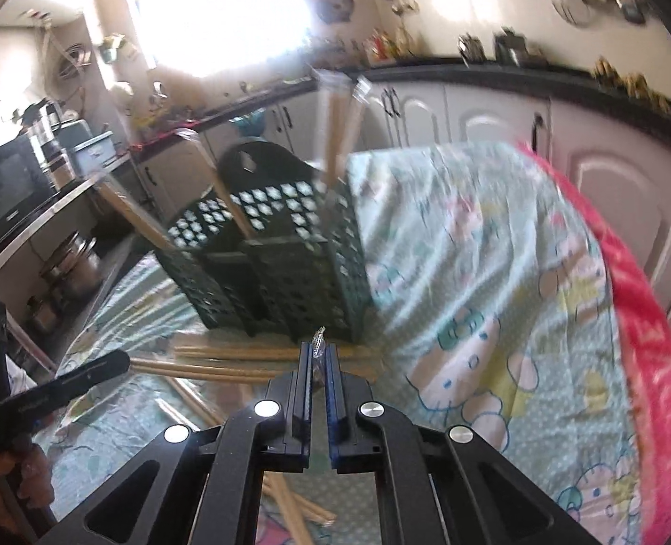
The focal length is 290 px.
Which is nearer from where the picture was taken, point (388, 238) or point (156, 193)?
point (388, 238)

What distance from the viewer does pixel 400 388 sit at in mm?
193

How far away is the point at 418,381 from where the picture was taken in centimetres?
19.4

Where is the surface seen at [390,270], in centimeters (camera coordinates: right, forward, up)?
(5.8, 29.6, 0.3)

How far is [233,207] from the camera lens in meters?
0.245

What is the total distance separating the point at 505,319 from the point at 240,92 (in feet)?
6.759

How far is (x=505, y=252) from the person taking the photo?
27.1cm

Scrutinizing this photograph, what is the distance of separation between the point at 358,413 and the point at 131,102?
220.7 cm

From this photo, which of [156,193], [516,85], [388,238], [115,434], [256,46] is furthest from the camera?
[256,46]

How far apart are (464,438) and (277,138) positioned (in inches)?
62.18

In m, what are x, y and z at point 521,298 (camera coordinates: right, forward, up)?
(0.164, 0.215, -0.021)

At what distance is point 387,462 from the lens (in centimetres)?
5.7

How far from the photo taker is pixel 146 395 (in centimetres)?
23.0

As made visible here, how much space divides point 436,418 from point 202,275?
0.216 m

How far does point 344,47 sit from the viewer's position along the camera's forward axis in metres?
1.537

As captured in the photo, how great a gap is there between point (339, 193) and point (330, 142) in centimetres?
4.0

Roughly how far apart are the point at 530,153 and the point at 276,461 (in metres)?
0.655

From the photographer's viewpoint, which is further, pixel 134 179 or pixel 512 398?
pixel 134 179

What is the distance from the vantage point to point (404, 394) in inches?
7.44

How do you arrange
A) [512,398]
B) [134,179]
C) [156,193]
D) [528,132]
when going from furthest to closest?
[156,193] > [134,179] > [528,132] > [512,398]

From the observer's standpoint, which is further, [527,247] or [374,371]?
[527,247]

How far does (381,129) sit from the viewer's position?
1284 millimetres

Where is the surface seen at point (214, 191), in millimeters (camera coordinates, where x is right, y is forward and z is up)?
(-117, 257, 81)
